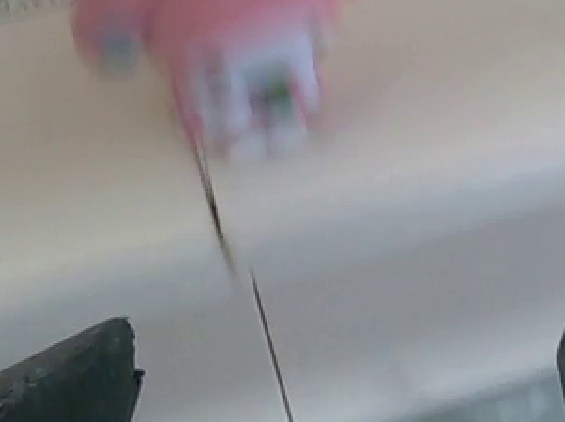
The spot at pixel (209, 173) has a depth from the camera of 16.9 cm.
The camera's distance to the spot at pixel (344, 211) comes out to 16.3 cm.
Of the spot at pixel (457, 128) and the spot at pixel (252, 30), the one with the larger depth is the spot at pixel (457, 128).
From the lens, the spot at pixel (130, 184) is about 17.1 cm away.
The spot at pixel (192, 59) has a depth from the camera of 13.7 cm.
